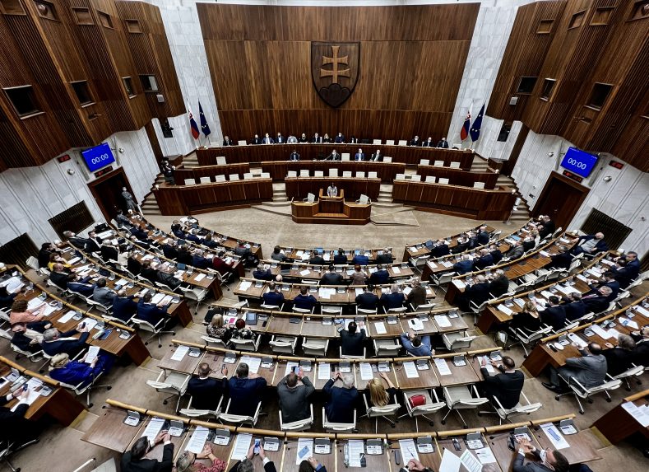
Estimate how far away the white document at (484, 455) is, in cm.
409.0
